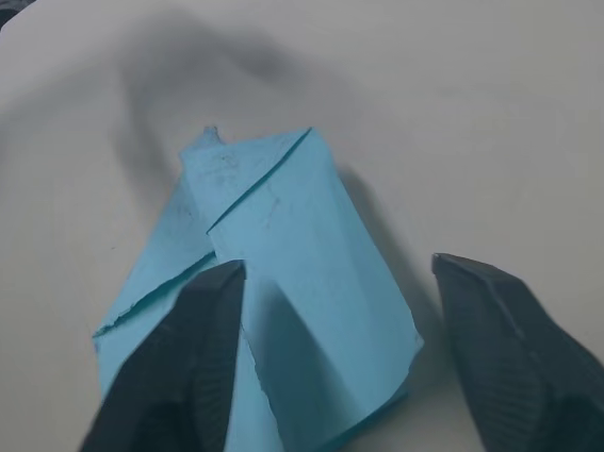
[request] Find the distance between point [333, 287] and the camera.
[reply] Around 10.1 centimeters.
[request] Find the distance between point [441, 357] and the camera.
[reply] Around 9.7 centimeters.
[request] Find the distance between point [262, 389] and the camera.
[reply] Around 10.2 centimeters.
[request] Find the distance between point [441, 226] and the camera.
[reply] Around 11.5 centimeters.
